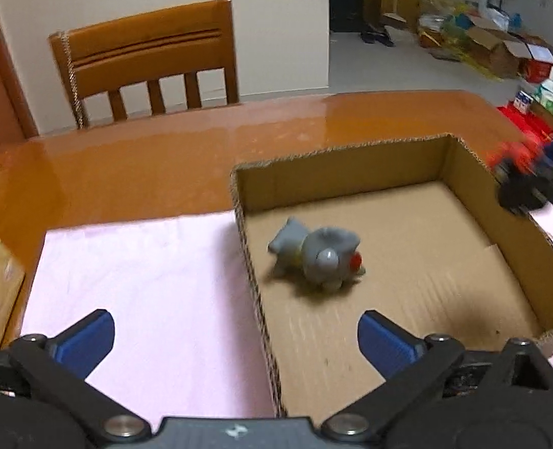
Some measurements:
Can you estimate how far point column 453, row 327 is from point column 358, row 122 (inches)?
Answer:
about 13.5 in
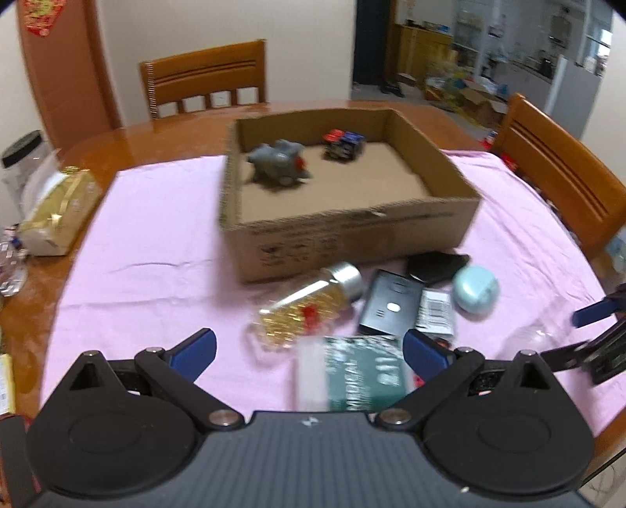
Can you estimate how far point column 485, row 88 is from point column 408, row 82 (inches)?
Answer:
about 39.2 in
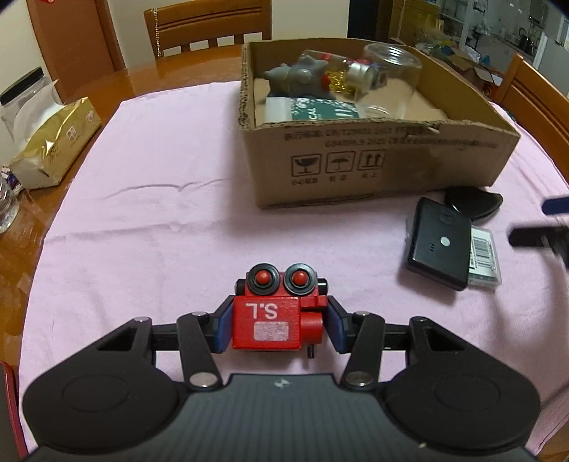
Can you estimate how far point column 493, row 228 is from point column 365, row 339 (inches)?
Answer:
about 8.3 in
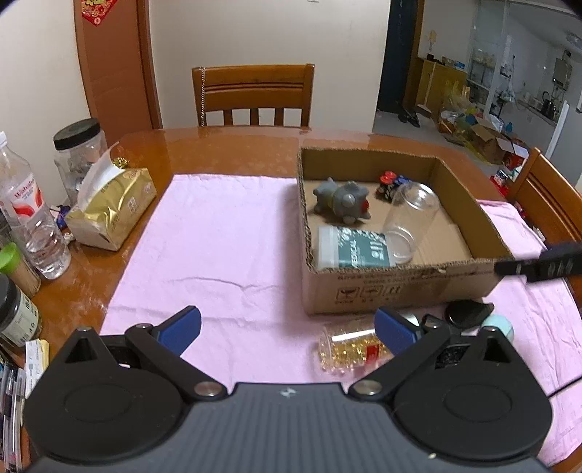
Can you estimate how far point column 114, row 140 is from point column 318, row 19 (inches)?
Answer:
about 62.5 in
